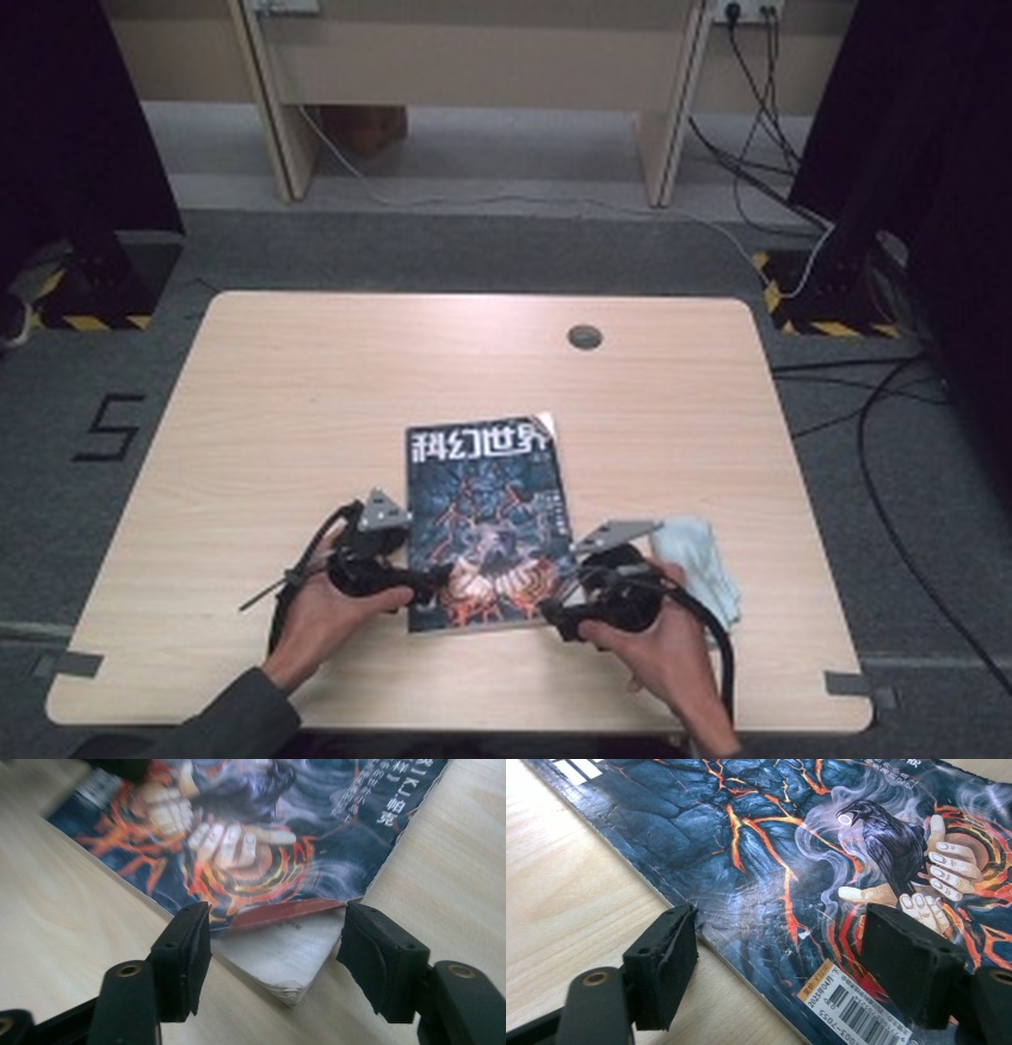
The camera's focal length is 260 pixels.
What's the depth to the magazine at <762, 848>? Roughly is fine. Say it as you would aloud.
eleven centimetres

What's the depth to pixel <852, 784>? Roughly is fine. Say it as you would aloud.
fifteen centimetres

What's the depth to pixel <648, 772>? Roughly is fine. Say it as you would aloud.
fourteen centimetres

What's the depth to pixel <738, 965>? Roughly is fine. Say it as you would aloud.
ten centimetres

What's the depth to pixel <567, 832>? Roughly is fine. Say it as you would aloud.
twelve centimetres

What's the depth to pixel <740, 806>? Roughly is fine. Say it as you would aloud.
thirteen centimetres

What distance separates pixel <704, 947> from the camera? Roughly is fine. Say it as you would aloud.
ten centimetres

